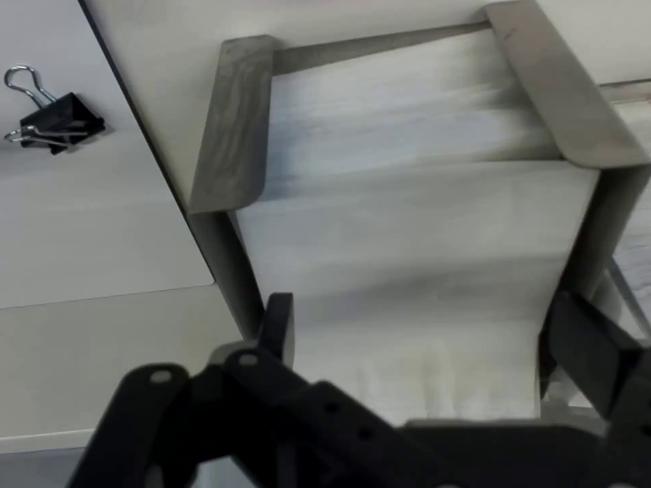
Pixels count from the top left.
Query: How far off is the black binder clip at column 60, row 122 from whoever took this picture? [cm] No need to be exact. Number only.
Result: 23
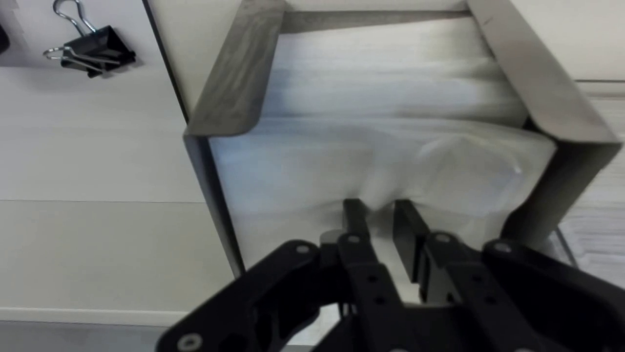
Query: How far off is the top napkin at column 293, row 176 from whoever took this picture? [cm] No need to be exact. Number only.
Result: 15
